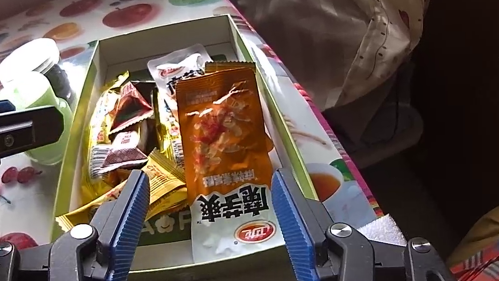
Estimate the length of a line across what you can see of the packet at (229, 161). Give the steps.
Real size ≈ 5.0 cm
Edges: (185, 168), (268, 156)
Size in the image = √((268 - 185)² + (168 - 156)²) = 84 px
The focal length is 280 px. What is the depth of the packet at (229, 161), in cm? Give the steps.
Distance = focal length · real size / size in the image = 280 · 5.0 / 84 = 16.7 cm
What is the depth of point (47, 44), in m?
0.253
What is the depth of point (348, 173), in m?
0.181
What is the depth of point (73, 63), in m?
0.333
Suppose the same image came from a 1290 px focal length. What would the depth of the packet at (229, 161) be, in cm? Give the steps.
Distance = focal length · real size / size in the image = 1290 · 5.0 / 84 = 76.8 cm
